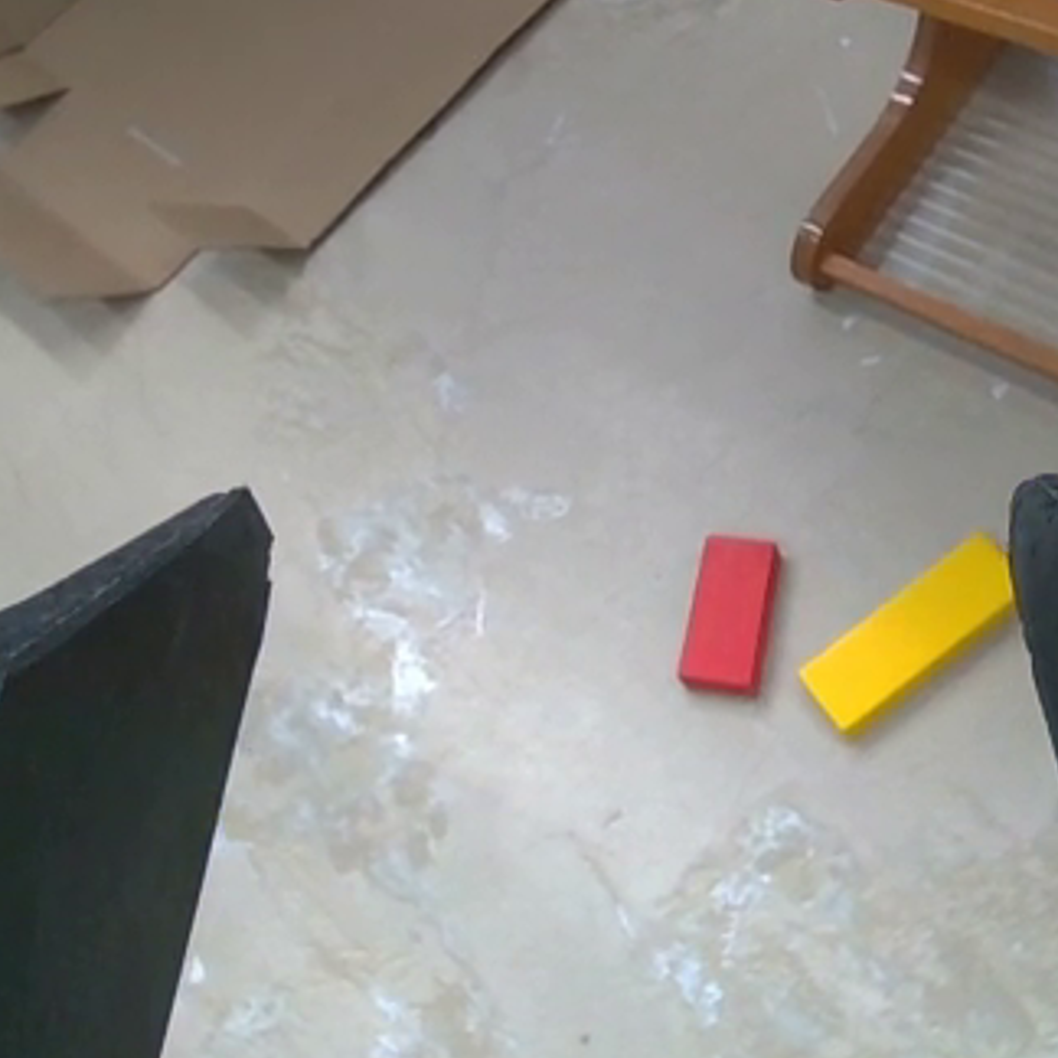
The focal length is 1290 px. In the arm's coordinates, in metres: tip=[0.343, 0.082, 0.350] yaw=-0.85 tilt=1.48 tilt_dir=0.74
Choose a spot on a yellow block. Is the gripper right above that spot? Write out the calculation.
Yellow block: pixel (961, 595)
Going straight down, the gripper lands at: (891, 948)
Error right in the image ~ 0.039 m
Error up in the image ~ 0.115 m
Image right, in the arm's axes = (cos(yaw), sin(yaw)) = (cos(-0.85), sin(-0.85)) = (0.660, -0.751)
Image up, in the arm's axes = (-sin(yaw), cos(yaw)) = (0.751, 0.660)
Move = error right * image right + error up * image up = 0.039 * (0.660, -0.751) + 0.115 * (0.751, 0.660) = (0.112, 0.047) m
Goal = tip + move = (0.343, 0.082) + (0.112, 0.047) = (0.455, 0.129) m
Distance to move = sqrt(0.112**2 + 0.047**2) = 0.121 m
Lined up (within 0.02 m)? 0.121 >= 0.02, so no
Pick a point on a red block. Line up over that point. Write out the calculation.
Red block: pixel (736, 573)
Going straight down, the gripper lands at: (891, 948)
Error right in the image ~ -0.043 m
Error up in the image ~ 0.133 m
Image right, in the arm's axes = (cos(yaw), sin(yaw)) = (cos(-0.85), sin(-0.85)) = (0.660, -0.751)
Image up, in the arm's axes = (-sin(yaw), cos(yaw)) = (0.751, 0.660)
Move = error right * image right + error up * image up = -0.043 * (0.660, -0.751) + 0.133 * (0.751, 0.660) = (0.072, 0.120) m
Goal = tip + move = (0.343, 0.082) + (0.072, 0.120) = (0.415, 0.202) m
Distance to move = sqrt(0.072**2 + 0.120**2) = 0.140 m
Lined up before the move (within 0.02 m)? 0.140 >= 0.02, so no
